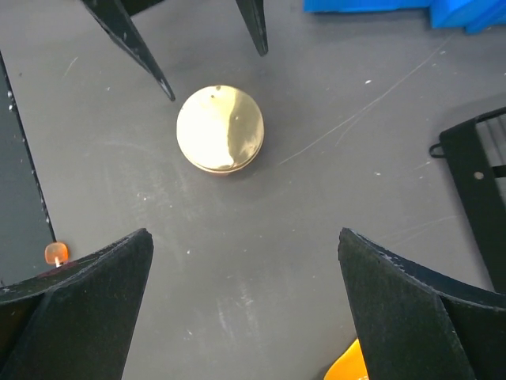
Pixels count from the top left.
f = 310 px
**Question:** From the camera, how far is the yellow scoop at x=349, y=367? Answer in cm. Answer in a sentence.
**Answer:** The yellow scoop at x=349, y=367 has a depth from the camera of 34.0 centimeters.

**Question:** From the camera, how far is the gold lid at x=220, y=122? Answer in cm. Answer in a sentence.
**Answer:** The gold lid at x=220, y=122 has a depth from the camera of 29.3 centimeters.

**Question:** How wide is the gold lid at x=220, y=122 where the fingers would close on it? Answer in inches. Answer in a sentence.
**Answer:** The width across the gold lid at x=220, y=122 works out to 3.2 inches.

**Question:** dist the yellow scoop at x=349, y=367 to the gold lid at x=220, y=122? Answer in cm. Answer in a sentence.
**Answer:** As the crow flies, the yellow scoop at x=349, y=367 to the gold lid at x=220, y=122 is 29.8 centimeters.

